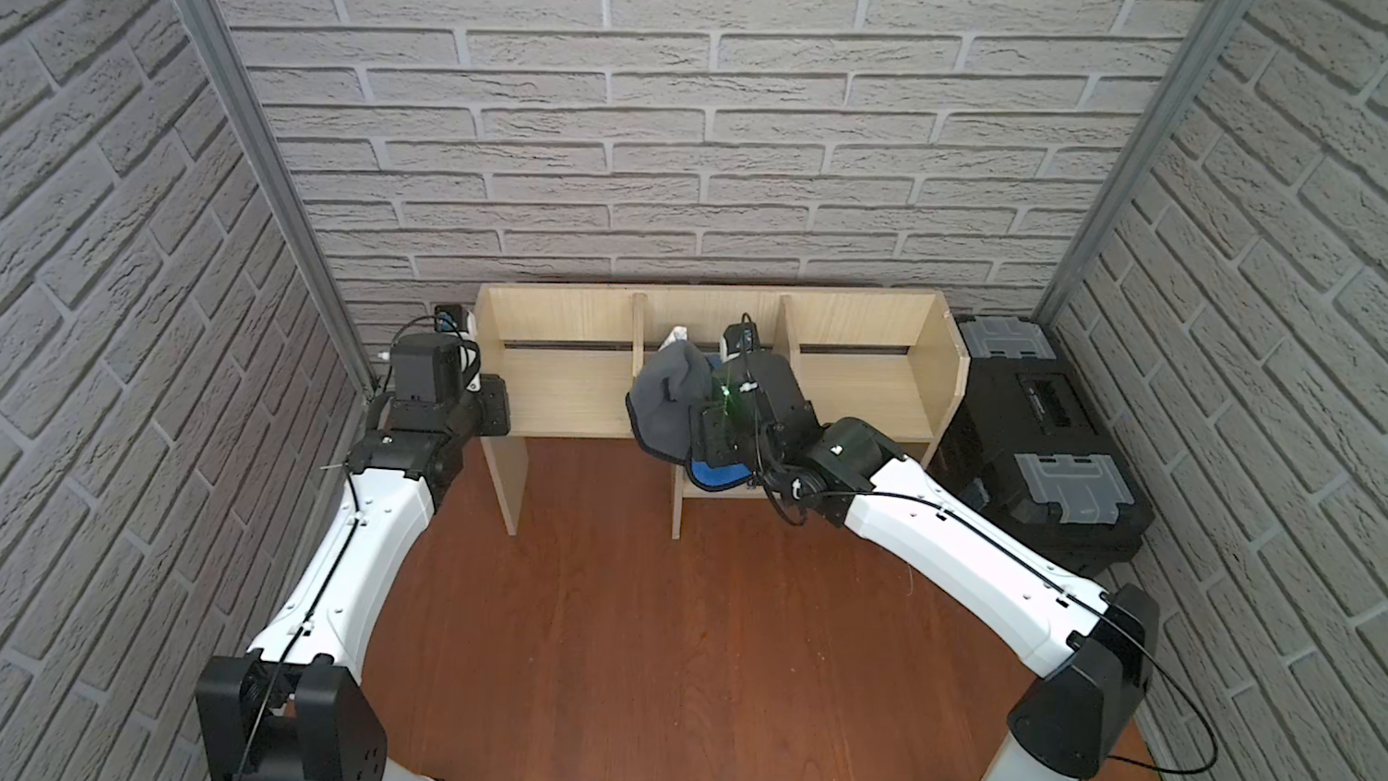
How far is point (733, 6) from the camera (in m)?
0.79
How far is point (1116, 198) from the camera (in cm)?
95.0
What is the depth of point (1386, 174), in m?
0.61
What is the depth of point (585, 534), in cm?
103.1
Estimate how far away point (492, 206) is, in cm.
100.4
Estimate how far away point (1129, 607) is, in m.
0.46
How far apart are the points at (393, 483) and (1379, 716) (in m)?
0.92
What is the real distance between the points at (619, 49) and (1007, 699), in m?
0.97
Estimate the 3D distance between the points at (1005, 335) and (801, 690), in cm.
64.3
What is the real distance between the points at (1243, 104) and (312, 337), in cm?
129.2
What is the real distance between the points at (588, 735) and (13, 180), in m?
0.80
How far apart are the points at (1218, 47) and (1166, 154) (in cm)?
12.8
